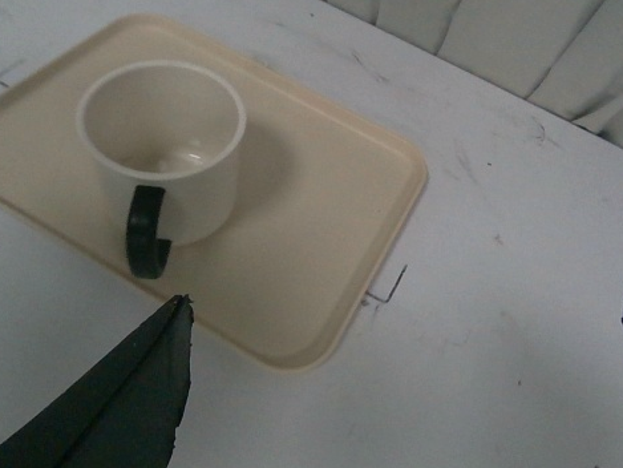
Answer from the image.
Right now, the white-cream tapered mug @ (162,153) is 33.7 cm from the gripper tips.
To grasp the flat beige rectangular plastic tray @ (316,281), the jaws have to slide left.
The gripper's remaining advance to be level with the flat beige rectangular plastic tray @ (316,281) is 20.7 cm.
